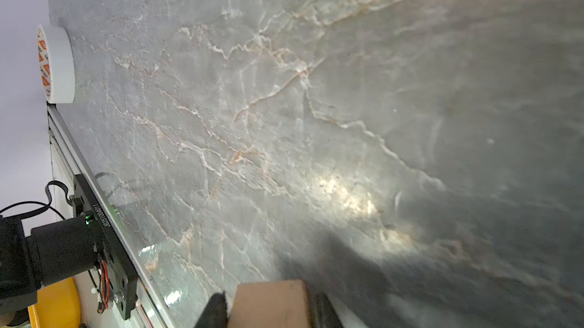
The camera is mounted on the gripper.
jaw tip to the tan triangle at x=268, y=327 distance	1.3 cm
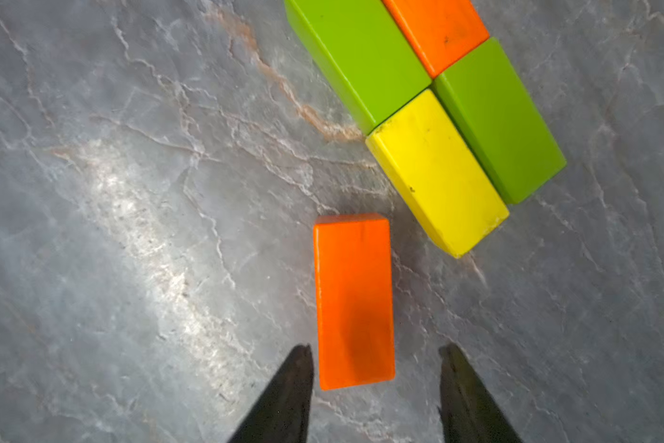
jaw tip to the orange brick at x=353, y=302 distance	3.1 cm
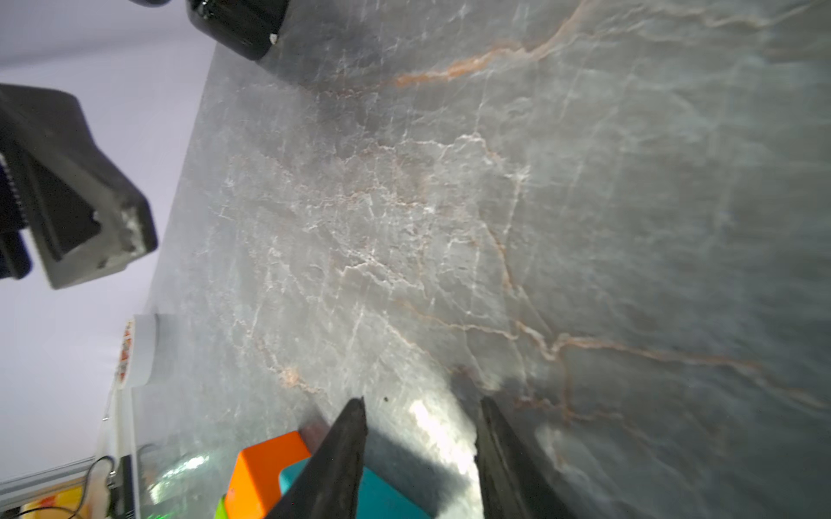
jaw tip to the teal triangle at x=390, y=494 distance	4.2 cm
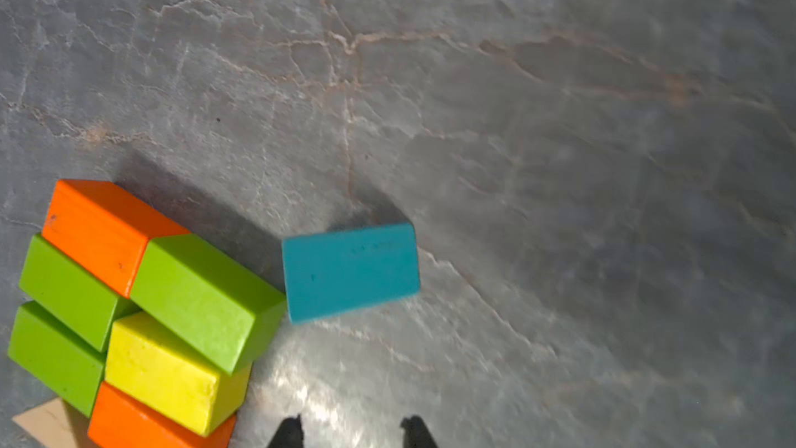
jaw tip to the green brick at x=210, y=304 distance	8.6 cm
